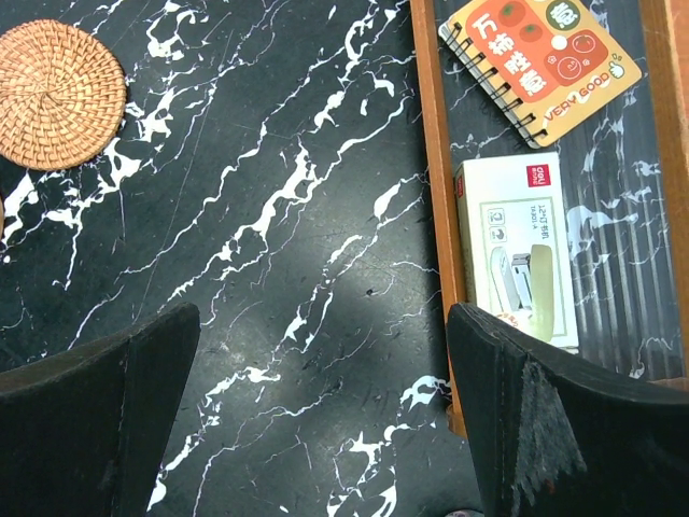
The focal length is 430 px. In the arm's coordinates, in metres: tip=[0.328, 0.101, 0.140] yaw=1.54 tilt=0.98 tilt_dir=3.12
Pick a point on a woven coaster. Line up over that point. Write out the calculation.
Woven coaster: at (62, 91)
Going straight down, the gripper lands at: (329, 307)
Gap right in the image ≈ -0.174 m
Gap up in the image ≈ 0.139 m
Image right, in the arm's axes = (cos(yaw), sin(yaw)) = (cos(1.54), sin(1.54)) = (0.031, 1.000)
Image up, in the arm's axes = (-sin(yaw), cos(yaw)) = (-1.000, 0.031)
Move = gap right × image right + gap up × image up = -0.174 × (0.031, 1.000) + 0.139 × (-1.000, 0.031) = (-0.144, -0.170) m
Goal = tip + move = (0.328, 0.101) + (-0.144, -0.170) = (0.184, -0.069) m
Length of the move = √((-0.144)² + (-0.170)²) = 0.223 m
Lined up before the move (within 0.02 m)? 0.223 ≥ 0.02, so no
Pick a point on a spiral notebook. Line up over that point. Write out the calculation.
Spiral notebook: at (542, 56)
Going straight down, the gripper lands at: (329, 307)
Gap right in the image ≈ 0.133 m
Gap up in the image ≈ 0.157 m
Image right, in the arm's axes = (cos(yaw), sin(yaw)) = (cos(1.54), sin(1.54)) = (0.031, 1.000)
Image up, in the arm's axes = (-sin(yaw), cos(yaw)) = (-1.000, 0.031)
Move = gap right × image right + gap up × image up = 0.133 × (0.031, 1.000) + 0.157 × (-1.000, 0.031) = (-0.153, 0.138) m
Goal = tip + move = (0.328, 0.101) + (-0.153, 0.138) = (0.175, 0.239) m
Length of the move = √((-0.153)² + 0.138²) = 0.206 m
Lined up before the move (within 0.02 m)? 0.206 ≥ 0.02, so no
